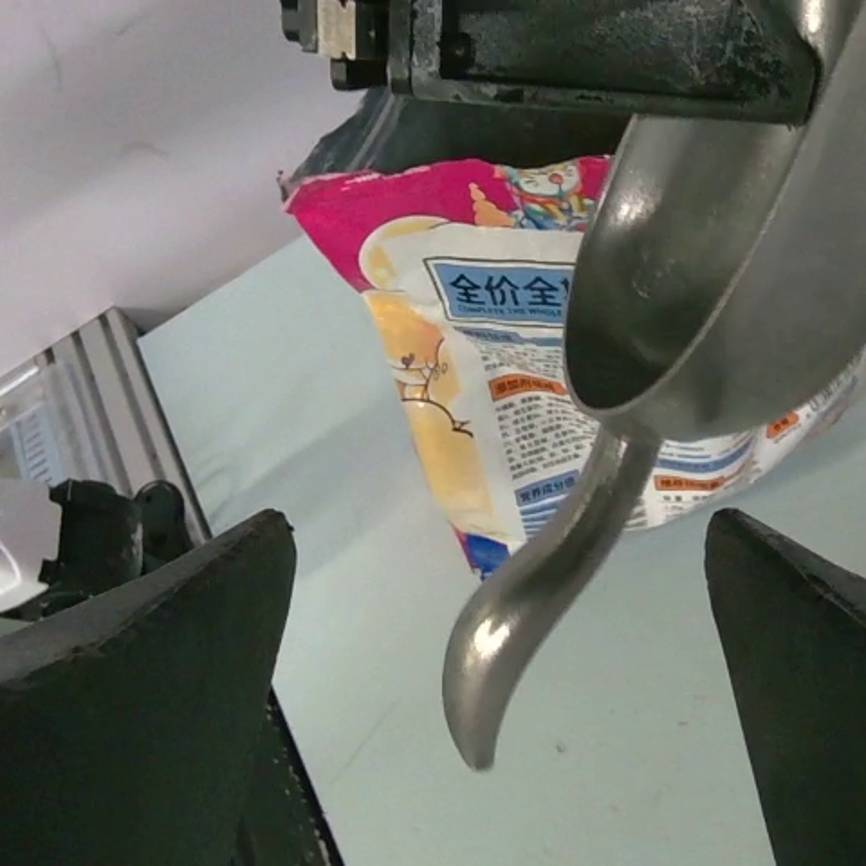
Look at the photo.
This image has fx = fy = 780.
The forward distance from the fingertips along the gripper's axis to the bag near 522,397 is 18.1cm.
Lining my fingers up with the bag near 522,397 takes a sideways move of 1.2cm right.
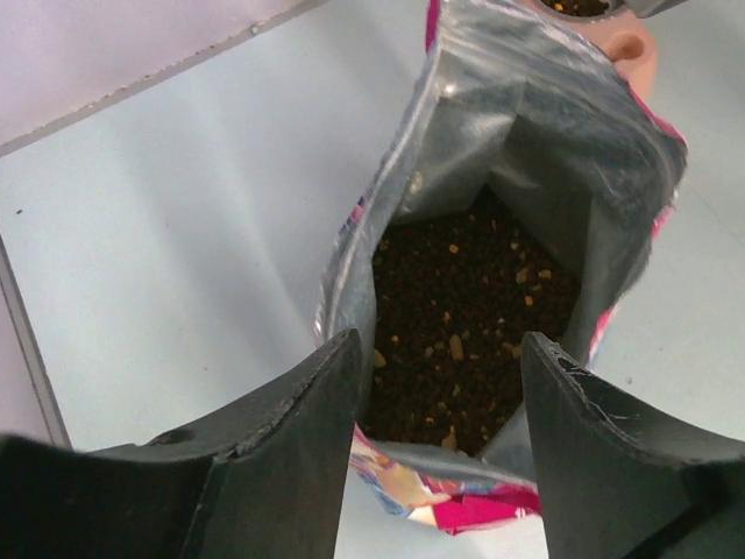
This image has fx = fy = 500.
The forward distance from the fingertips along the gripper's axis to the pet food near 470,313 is 16.4cm.
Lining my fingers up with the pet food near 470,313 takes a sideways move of 2.6cm right.
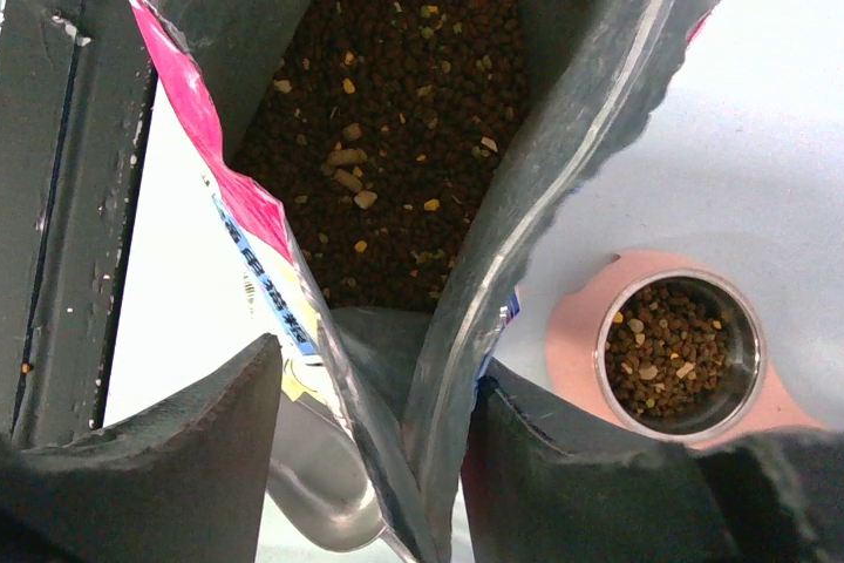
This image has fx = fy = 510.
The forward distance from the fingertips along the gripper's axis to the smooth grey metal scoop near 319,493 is 4.5cm.
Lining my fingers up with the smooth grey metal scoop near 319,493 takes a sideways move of 3.5cm left.
